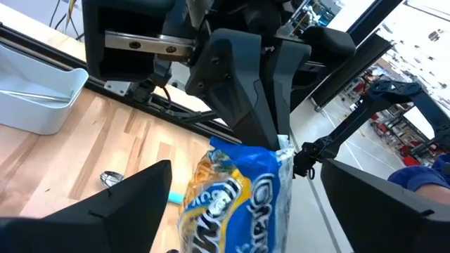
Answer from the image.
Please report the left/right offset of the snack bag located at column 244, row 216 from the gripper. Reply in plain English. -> 3 millimetres to the left, approximately.
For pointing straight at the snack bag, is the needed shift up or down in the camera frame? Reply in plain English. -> Down, toward the snack bag.
